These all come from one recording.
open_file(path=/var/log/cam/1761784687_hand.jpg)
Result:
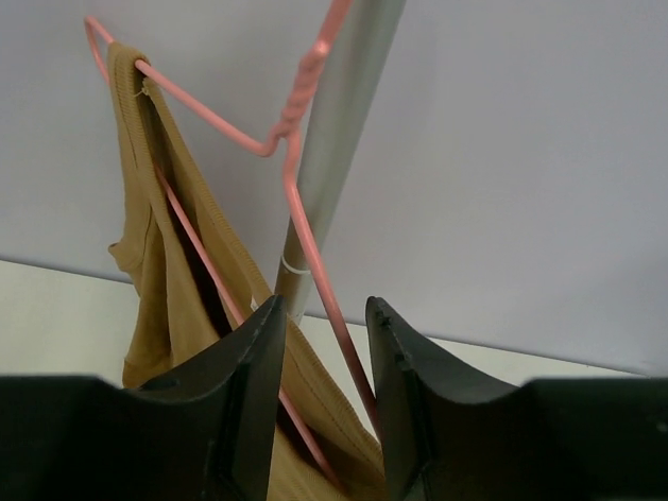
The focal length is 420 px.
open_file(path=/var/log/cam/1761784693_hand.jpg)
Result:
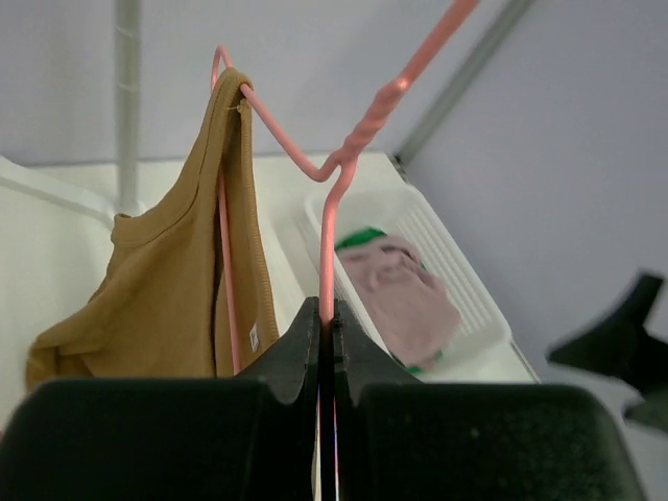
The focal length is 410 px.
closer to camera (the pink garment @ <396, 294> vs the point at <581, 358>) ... The point at <581, 358>
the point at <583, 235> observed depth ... 29 inches
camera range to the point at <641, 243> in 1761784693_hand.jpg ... 27 inches
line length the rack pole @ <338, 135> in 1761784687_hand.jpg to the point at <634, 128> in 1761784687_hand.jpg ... 10 inches
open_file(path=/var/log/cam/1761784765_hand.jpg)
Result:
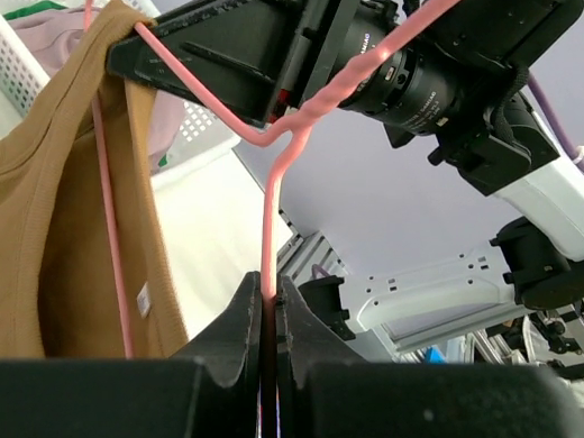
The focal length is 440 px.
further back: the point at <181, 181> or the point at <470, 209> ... The point at <470, 209>
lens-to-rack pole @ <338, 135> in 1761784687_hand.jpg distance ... 6 inches
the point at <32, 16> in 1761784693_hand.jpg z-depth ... 17 inches
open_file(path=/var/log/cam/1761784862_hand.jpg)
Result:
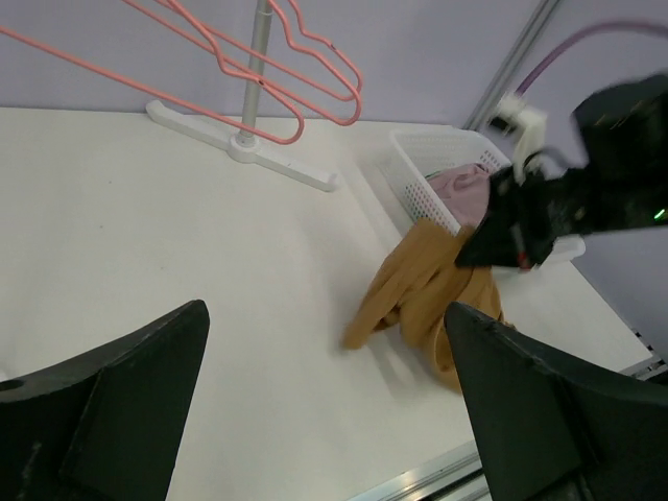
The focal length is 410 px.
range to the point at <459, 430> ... 21 inches
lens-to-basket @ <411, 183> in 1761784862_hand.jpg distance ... 29 inches
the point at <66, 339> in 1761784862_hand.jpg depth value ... 18 inches
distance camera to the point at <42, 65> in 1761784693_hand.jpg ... 19 inches
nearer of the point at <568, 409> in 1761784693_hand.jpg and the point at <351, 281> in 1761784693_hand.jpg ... The point at <568, 409> in 1761784693_hand.jpg
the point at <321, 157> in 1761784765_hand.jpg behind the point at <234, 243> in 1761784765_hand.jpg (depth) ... 6 inches
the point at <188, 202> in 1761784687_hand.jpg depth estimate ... 9 inches
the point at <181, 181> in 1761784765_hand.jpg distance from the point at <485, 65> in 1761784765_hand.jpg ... 19 inches
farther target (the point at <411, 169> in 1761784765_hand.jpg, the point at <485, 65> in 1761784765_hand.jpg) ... The point at <411, 169> in 1761784765_hand.jpg
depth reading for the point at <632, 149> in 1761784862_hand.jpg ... 12 inches
